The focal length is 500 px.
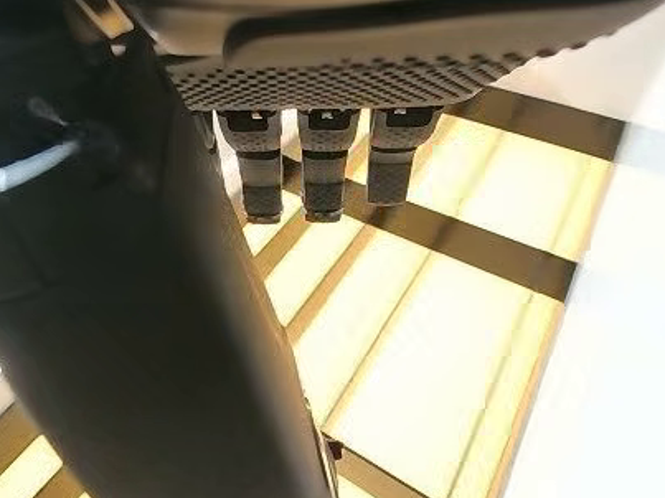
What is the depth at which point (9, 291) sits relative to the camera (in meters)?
0.049

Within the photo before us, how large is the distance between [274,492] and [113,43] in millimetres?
61

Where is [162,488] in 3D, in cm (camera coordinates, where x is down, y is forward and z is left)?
(3.2, 6.3, 2.3)

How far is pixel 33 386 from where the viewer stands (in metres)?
0.055

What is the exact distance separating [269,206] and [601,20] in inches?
5.49

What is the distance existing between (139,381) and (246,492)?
2.4 centimetres

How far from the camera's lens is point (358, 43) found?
64mm

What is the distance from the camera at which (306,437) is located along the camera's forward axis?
0.245 feet

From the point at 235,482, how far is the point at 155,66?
53 mm

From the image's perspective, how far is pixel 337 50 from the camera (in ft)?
0.214

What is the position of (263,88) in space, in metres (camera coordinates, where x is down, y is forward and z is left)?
(-0.026, 0.085, 0.012)

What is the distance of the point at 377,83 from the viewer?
0.083 m

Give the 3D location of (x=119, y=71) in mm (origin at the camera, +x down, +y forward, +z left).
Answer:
(-18, 51, 22)

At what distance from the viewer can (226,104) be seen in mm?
96

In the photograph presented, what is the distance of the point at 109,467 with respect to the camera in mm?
60

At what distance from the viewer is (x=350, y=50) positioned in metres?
0.065

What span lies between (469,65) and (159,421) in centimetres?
6.2
